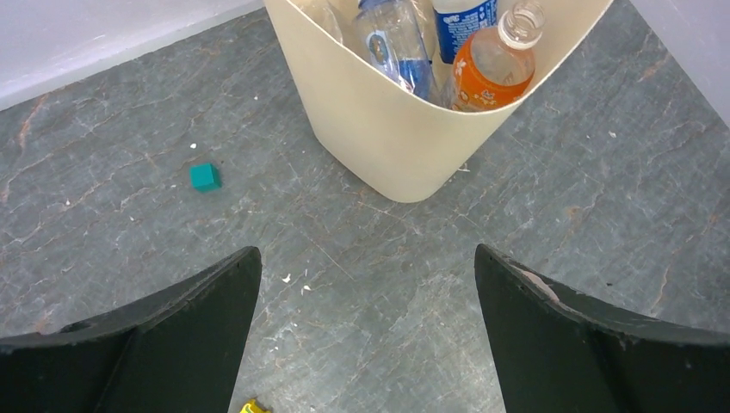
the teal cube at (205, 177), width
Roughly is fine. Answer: Approximately 3 cm
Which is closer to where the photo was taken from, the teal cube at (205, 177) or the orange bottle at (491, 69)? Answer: The orange bottle
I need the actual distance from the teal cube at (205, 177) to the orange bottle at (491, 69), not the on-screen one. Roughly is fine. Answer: Approximately 32 cm
